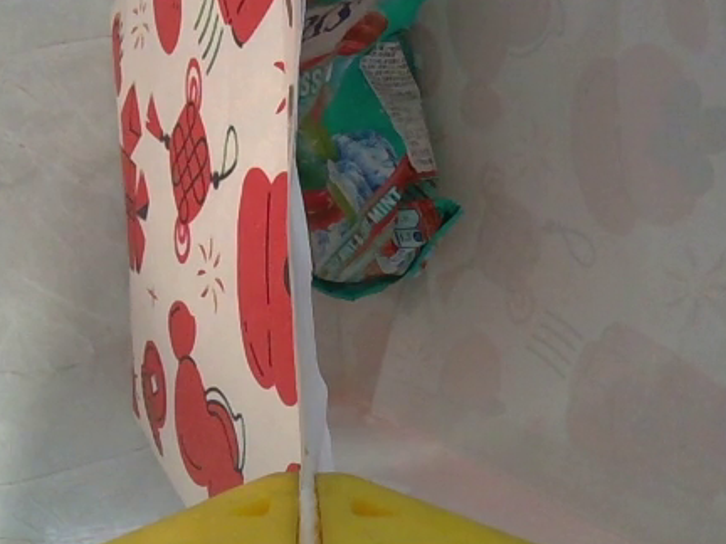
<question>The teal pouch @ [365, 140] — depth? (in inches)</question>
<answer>9.7</answer>
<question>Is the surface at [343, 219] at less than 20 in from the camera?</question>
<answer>yes</answer>
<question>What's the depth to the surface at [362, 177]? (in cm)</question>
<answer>24.6</answer>
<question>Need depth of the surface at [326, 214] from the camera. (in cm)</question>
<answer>25.1</answer>
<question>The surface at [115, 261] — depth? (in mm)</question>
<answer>311</answer>
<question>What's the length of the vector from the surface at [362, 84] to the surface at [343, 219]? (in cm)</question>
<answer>5.0</answer>
